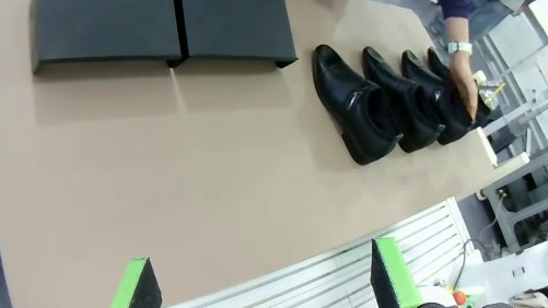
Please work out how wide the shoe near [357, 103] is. approximately 10.4 centimeters
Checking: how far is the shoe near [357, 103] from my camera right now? approximately 72.0 centimeters
